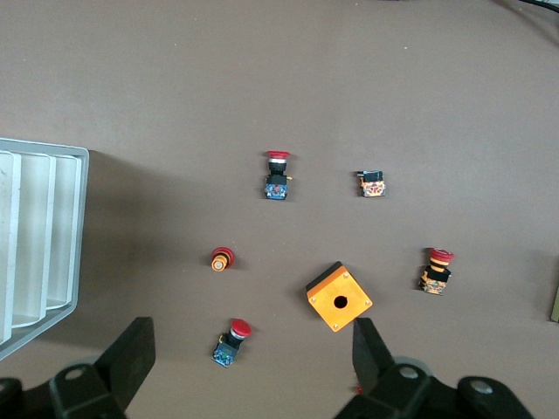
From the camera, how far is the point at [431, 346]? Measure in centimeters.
approximately 61.5 centimeters

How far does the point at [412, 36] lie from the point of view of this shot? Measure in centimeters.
approximately 54.5 centimeters

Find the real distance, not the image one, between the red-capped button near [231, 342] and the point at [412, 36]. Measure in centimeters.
approximately 59.3 centimeters

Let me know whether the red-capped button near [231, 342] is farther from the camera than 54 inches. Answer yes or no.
no

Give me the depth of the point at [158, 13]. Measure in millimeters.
approximately 537 millimeters

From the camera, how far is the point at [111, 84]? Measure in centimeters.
approximately 54.9 centimeters

